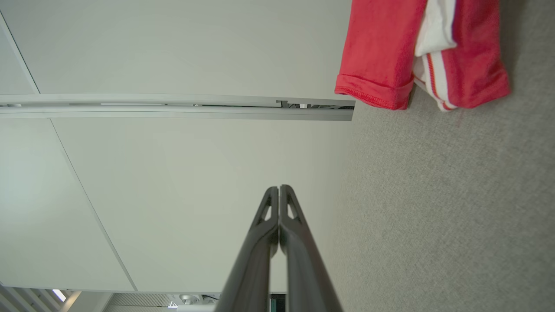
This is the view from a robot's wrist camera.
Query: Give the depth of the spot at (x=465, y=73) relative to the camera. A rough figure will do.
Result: 12 centimeters.
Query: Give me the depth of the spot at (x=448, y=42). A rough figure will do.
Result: 12 centimeters.
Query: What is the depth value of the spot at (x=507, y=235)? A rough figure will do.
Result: 12 centimeters.
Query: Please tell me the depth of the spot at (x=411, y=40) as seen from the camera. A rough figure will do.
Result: 14 centimeters.
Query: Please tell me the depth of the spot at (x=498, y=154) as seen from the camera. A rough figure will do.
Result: 13 centimeters.
